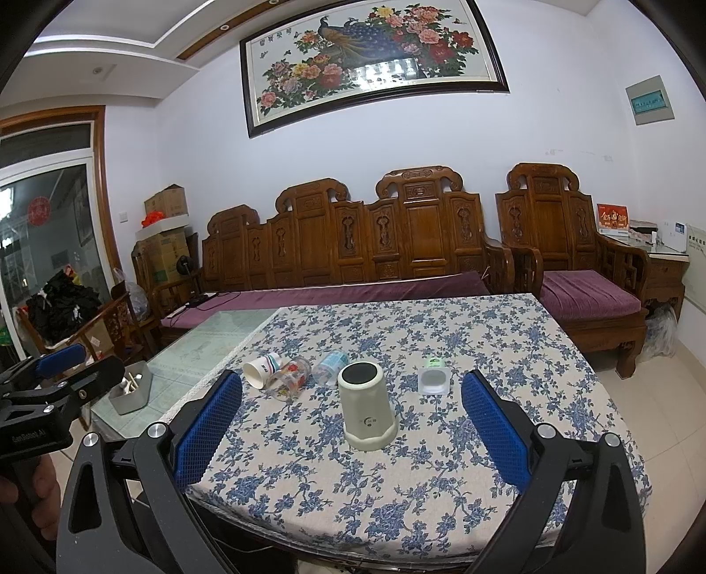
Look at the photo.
[INFO] camera depth of the paper cup near x=260, y=368: 600 mm
[INFO] the small white tub near x=435, y=380 camera range: 496 mm
[INFO] the floral tablecloth near x=397, y=486 distance from viewpoint: 323 mm
